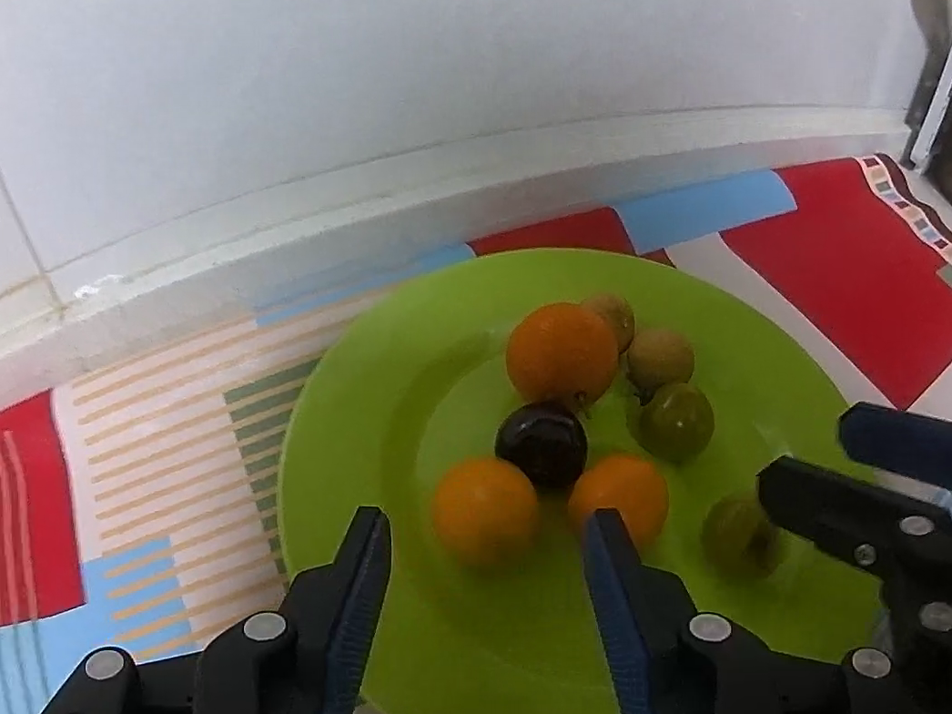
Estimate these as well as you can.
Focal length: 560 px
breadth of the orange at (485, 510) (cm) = 3.2
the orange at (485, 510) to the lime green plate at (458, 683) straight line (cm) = 5.1
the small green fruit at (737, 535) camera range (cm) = 15.8
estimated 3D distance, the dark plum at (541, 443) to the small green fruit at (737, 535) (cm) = 7.0
